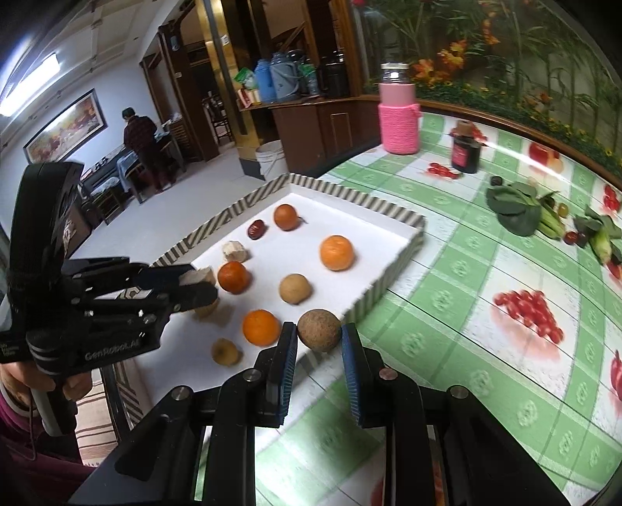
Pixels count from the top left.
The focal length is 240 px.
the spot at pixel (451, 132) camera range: 43 cm
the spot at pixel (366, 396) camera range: 7 cm
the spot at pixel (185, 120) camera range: 266 cm
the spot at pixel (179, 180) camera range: 286 cm
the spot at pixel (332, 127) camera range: 128 cm
